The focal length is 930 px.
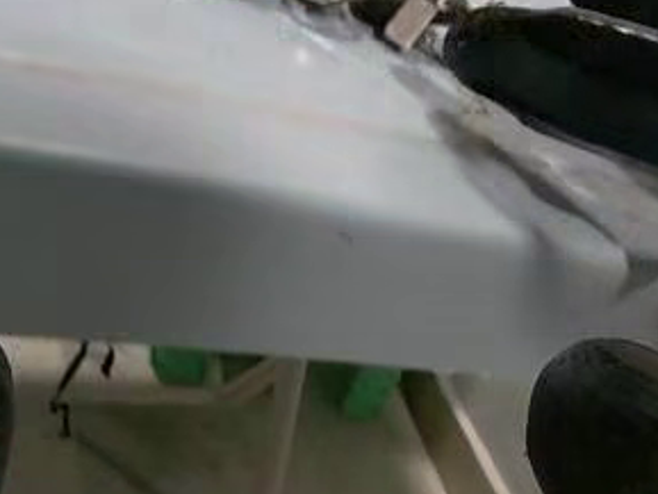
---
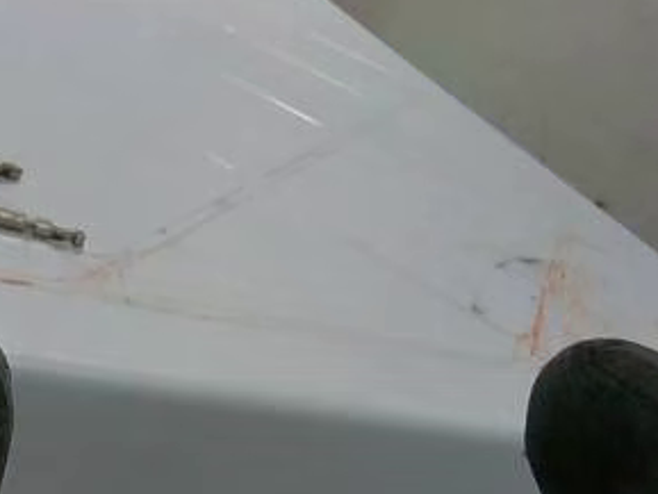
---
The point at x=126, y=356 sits 211 millimetres from the camera.
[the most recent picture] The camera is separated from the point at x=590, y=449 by 95 millimetres.
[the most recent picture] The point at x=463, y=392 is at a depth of 263 millimetres.
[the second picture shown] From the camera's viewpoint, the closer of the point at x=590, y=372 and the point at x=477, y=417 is the point at x=590, y=372.
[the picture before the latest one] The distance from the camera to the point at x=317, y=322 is 212 millimetres.
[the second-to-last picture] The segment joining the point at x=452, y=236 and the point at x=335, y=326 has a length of 33 millimetres.
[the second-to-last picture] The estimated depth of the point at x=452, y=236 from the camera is 212 millimetres.
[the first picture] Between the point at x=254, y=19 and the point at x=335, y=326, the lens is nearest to the point at x=335, y=326.
